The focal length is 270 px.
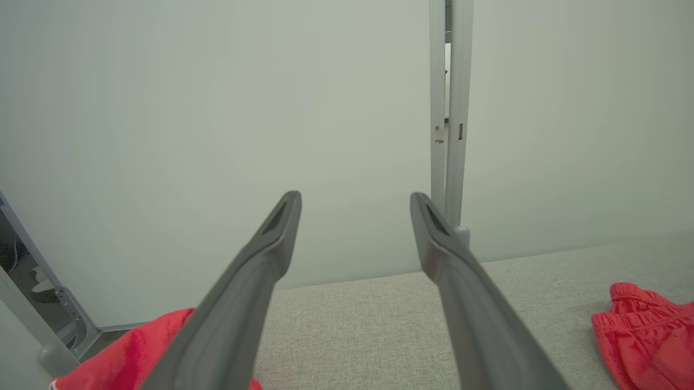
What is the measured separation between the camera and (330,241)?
2.153 ft

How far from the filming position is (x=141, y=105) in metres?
0.52

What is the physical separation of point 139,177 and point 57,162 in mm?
183

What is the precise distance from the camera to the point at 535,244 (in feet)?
2.23

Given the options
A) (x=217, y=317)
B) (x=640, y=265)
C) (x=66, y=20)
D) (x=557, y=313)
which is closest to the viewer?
(x=217, y=317)

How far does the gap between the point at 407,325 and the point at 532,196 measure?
51.6 cm

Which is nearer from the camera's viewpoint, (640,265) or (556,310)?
(556,310)

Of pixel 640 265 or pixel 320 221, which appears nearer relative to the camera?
pixel 640 265

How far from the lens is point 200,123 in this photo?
21.16 inches

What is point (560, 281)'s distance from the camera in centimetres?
32.8

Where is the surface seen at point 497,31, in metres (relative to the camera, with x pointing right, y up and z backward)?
(0.285, 0.293, -0.490)

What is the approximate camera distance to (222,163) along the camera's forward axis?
57.1 centimetres

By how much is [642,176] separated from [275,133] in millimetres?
876

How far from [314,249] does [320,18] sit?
1.645 feet

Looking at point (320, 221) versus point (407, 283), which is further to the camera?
point (320, 221)

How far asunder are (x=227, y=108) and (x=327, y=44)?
9.21 inches

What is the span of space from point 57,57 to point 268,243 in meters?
0.72

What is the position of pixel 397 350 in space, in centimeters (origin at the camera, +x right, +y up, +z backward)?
(5.1, -16.9, -26.8)

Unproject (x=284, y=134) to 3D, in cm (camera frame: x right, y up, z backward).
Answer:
(-13.1, 10.7, -55.3)

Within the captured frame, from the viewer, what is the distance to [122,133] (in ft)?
1.76

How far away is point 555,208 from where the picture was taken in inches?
25.10

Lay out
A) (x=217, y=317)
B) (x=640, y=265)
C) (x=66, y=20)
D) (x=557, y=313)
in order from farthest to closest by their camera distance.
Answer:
(x=66, y=20) > (x=640, y=265) > (x=557, y=313) > (x=217, y=317)

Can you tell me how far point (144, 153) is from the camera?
1.823 feet
